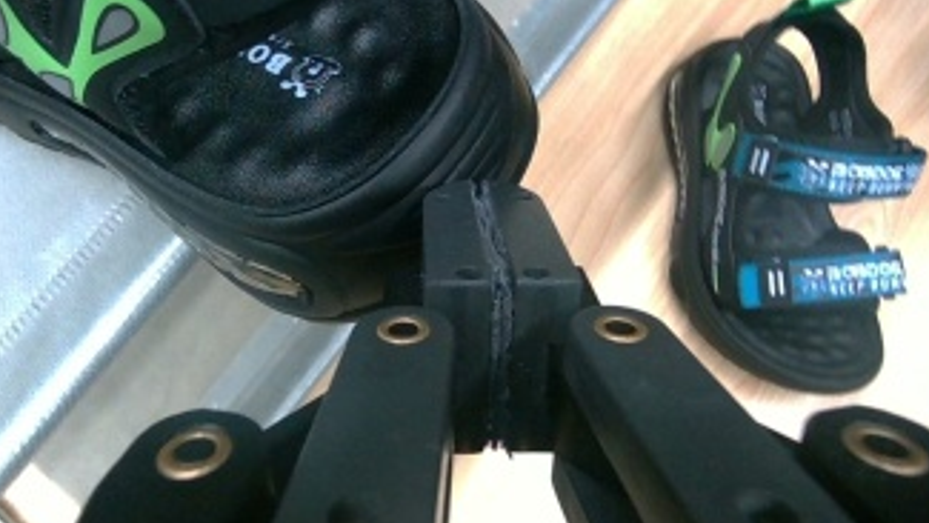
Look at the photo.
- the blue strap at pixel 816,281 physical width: 2.0 cm
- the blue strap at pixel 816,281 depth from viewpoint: 26.5 cm
